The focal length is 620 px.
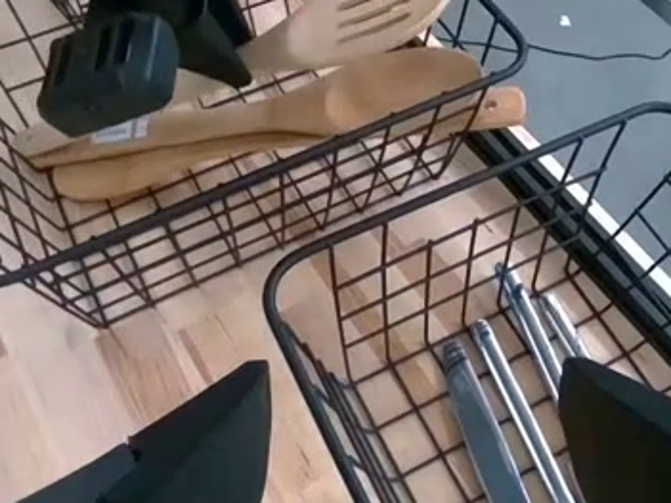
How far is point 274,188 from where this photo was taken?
417 mm

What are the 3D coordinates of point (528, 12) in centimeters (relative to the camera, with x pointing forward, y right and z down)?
(176.8, 55.8, -68.7)

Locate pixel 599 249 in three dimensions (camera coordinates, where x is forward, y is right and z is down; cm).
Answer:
(36.9, 16.1, -0.1)

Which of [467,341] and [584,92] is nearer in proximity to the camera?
[467,341]

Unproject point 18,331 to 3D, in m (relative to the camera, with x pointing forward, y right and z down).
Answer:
(0.368, -0.186, 0.047)

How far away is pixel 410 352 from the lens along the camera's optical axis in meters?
0.358

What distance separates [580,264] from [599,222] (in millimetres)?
29

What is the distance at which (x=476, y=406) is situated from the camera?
33.5 cm

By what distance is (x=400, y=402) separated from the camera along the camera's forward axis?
1.126ft

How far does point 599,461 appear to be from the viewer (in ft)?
0.288

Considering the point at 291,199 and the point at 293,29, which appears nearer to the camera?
the point at 293,29

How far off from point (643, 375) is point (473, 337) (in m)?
0.100

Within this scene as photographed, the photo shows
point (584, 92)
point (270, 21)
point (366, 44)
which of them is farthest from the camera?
point (584, 92)

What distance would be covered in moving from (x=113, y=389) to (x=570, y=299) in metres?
0.275

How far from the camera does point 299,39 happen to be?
320 mm

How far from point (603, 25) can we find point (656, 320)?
65.21 inches

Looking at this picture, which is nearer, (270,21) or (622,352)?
(622,352)

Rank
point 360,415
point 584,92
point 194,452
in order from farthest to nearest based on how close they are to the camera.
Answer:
1. point 584,92
2. point 360,415
3. point 194,452

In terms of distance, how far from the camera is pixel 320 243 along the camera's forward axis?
25.2 cm

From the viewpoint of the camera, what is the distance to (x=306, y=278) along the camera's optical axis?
1.256 feet

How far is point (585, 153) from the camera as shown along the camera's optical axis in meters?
1.496

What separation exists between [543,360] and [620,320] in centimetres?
6.0

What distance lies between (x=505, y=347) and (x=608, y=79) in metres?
1.512
